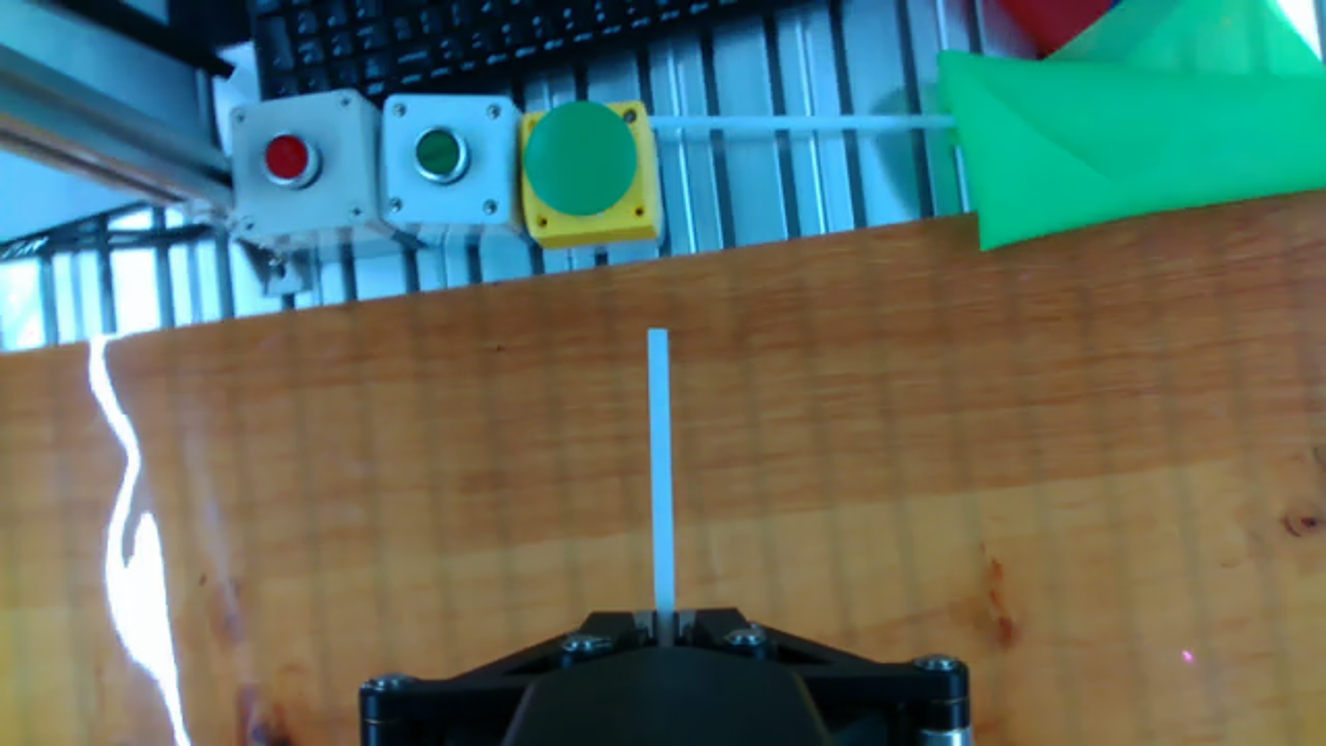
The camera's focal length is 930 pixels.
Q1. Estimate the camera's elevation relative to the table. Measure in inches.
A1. 22.4 in.

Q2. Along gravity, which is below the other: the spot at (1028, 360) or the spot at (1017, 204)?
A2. The spot at (1028, 360).

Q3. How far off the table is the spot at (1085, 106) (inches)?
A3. 1.2 in.

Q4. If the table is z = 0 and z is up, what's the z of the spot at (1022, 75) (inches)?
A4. 1.1 in.

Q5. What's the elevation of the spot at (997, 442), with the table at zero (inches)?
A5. 0.0 in.

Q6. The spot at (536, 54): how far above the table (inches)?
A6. 0.6 in.

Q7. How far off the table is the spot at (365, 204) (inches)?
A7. 3.1 in.

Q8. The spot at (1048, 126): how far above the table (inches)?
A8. 1.2 in.

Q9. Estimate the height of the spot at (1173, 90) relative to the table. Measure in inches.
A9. 1.1 in.

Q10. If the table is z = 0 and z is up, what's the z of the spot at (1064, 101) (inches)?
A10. 1.2 in.

